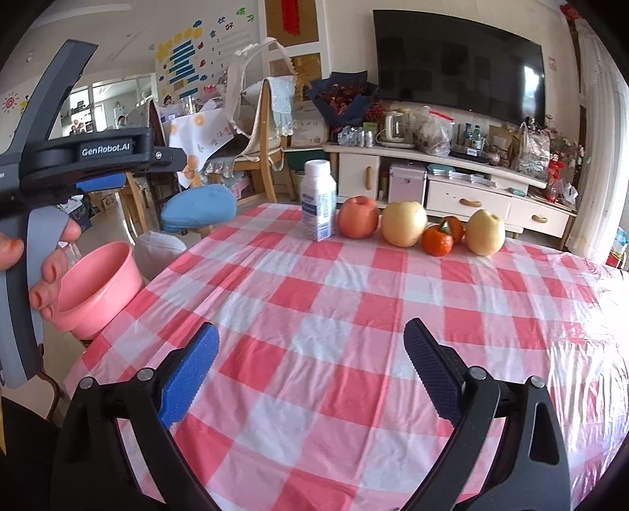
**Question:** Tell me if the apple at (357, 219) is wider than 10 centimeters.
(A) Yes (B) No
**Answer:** (B) No

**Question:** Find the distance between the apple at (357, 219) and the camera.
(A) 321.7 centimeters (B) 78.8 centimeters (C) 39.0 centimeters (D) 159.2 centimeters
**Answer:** (C) 39.0 centimeters

